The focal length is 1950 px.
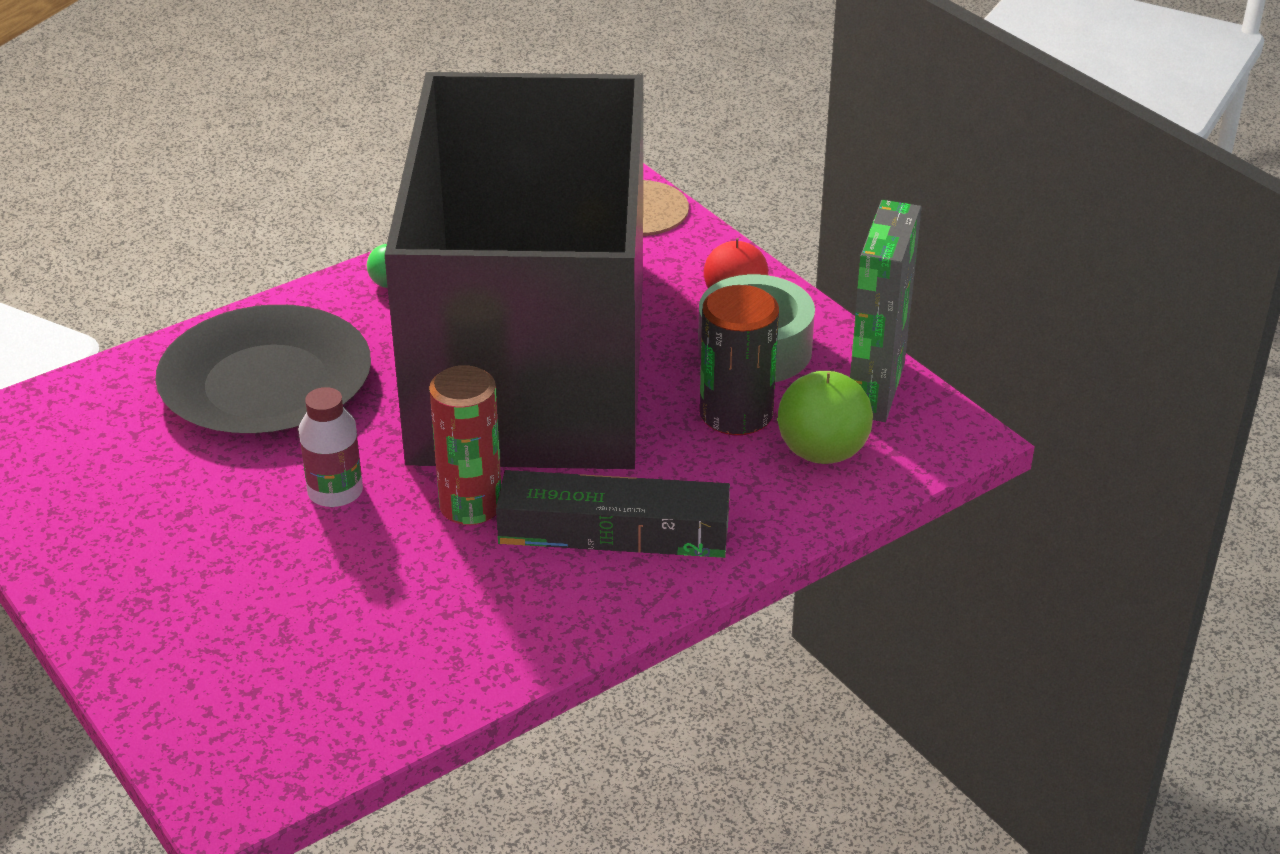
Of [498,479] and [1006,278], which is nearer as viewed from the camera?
[498,479]

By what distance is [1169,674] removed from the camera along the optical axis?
7.036 ft

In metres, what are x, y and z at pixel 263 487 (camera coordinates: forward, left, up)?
(1.676, 0.323, -0.052)

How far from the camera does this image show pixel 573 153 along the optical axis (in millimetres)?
1836

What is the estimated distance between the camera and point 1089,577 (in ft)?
7.21

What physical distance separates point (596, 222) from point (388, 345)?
0.766 feet

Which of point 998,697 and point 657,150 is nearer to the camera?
point 998,697

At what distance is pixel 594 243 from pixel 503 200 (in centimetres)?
9.9

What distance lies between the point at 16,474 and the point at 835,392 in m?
0.71

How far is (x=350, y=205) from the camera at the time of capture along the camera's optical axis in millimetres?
3710

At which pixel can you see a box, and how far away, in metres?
(885, 303), 1.667 metres

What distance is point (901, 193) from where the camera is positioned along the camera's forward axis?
2.22 metres

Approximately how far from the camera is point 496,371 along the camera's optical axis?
163.2 cm

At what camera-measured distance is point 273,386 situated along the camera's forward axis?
70.05 inches

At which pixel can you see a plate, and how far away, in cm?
[260, 366], 180.3 cm

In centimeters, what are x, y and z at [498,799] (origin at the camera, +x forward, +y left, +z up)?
(257.9, 18.7, -49.2)

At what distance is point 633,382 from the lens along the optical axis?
1.64 metres

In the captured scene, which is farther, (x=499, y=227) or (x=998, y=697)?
(x=998, y=697)

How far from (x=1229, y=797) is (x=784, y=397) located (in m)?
1.23
